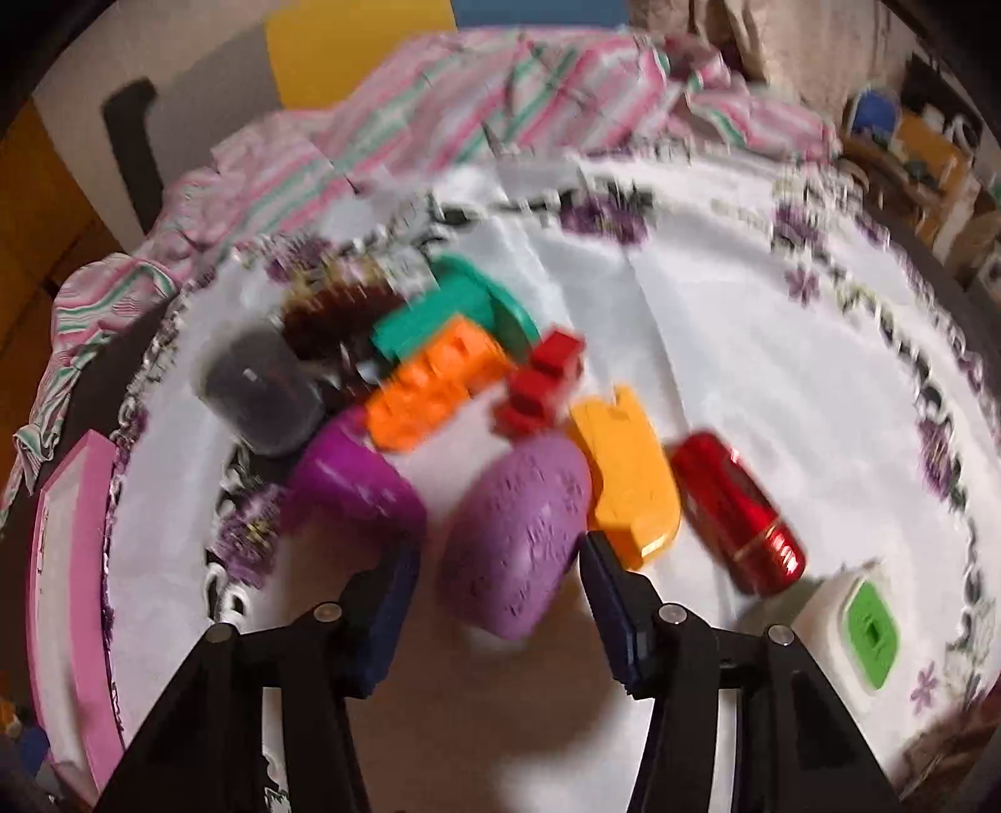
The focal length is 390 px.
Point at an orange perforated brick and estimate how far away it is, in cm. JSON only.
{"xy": [435, 382], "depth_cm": 14.2}
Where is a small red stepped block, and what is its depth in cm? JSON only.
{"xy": [542, 382], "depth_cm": 14.2}
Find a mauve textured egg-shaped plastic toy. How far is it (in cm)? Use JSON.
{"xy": [517, 532], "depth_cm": 10.2}
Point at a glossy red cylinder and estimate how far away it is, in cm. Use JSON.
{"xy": [736, 510], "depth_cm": 11.8}
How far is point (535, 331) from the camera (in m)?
0.16
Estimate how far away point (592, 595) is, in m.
0.10
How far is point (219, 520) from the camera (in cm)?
15.4
